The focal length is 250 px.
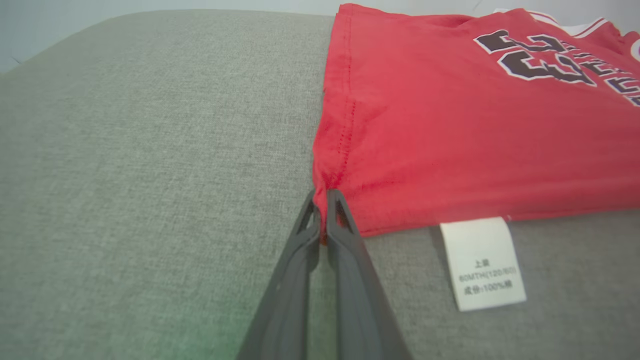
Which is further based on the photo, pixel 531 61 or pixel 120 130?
pixel 531 61

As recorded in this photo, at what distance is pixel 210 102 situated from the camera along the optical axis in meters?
0.153

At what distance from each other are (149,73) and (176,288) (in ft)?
0.546

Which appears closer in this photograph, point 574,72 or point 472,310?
point 472,310

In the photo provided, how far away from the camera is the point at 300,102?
0.154 m

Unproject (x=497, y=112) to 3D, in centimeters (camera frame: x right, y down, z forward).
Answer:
(11.7, -5.1, 15.4)

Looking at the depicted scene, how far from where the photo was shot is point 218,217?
108 mm

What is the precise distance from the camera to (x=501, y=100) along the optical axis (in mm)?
162

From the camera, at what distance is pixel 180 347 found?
8.3 cm

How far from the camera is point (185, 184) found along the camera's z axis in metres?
0.117

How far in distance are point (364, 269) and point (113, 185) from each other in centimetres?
12.8

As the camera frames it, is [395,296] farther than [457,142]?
No

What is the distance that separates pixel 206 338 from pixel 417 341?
7.6cm

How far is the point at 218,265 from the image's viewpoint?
0.097 m

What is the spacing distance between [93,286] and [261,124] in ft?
0.353

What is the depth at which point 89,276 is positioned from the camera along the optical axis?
3.67 inches

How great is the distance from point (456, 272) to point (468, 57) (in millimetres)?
194

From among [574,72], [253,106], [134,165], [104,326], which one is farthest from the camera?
[574,72]

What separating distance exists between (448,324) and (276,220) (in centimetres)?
7.9

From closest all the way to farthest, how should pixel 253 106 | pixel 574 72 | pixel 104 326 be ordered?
pixel 104 326 < pixel 253 106 < pixel 574 72

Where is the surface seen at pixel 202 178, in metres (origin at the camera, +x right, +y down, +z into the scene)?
(-0.059, -0.006, 0.119)

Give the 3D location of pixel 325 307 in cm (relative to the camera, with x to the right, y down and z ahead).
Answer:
(0.2, 4.4, 9.0)

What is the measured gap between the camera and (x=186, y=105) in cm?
15.1
